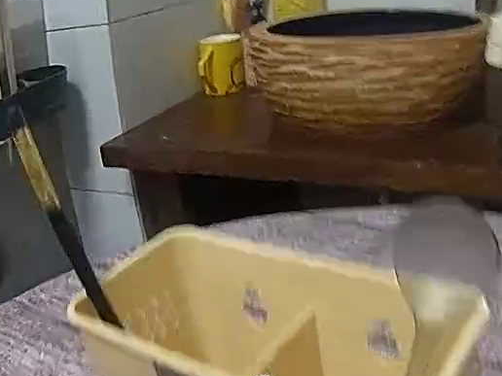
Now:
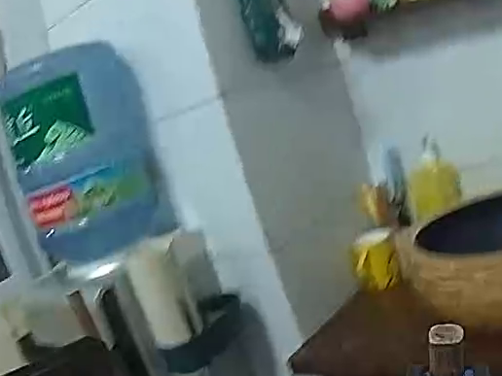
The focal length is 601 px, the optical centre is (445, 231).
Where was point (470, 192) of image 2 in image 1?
[336, 6]
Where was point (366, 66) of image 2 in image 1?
out of view
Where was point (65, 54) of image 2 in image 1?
out of view
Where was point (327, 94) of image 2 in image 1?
out of view
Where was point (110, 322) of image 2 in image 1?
out of view
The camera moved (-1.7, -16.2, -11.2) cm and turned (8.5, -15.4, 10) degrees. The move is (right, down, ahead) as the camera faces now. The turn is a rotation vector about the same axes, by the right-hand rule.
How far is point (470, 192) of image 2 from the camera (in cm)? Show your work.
In image 1: (336, 6)
Lens distortion: too large to triangulate
Estimated depth ≈ 131.9 cm
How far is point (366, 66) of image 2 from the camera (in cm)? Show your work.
In image 1: out of view, so can't triangulate
Estimated depth ≈ 129.8 cm
